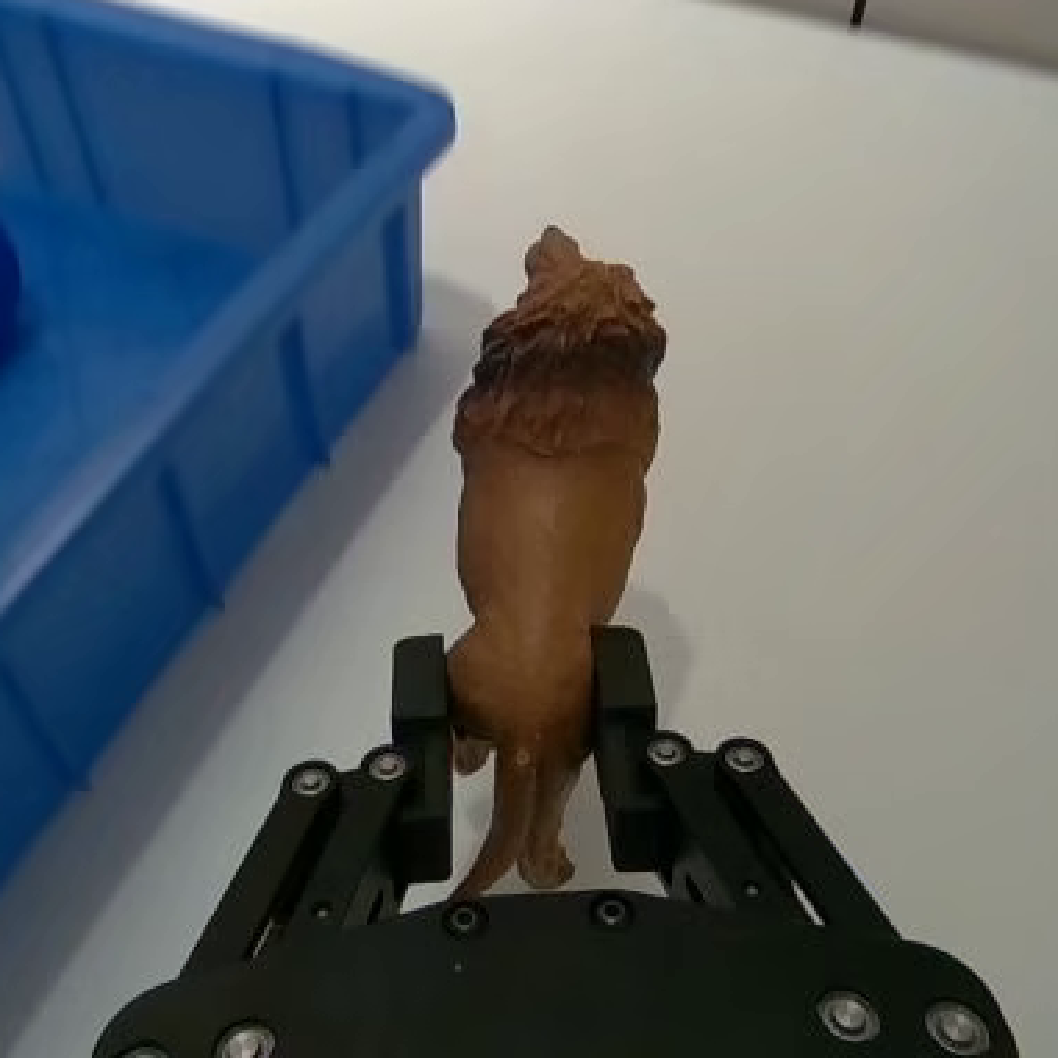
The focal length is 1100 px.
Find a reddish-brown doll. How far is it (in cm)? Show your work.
Location: (562, 434)
Edge pixels: (456, 550), (626, 580)
Size in the image = √((626 − 456)² + (580 − 550)²) = 173 px
True size ≈ 2.7 cm
Depth = focal length × true size / size in the image = 1100 × 2.7 / 173 = 17.2 cm
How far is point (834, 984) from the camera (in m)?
0.101
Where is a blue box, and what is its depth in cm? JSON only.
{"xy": [173, 37], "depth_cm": 29.1}
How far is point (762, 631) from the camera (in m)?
0.250
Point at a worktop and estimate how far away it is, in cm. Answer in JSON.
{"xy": [1048, 423], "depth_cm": 29.6}
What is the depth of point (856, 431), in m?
0.293
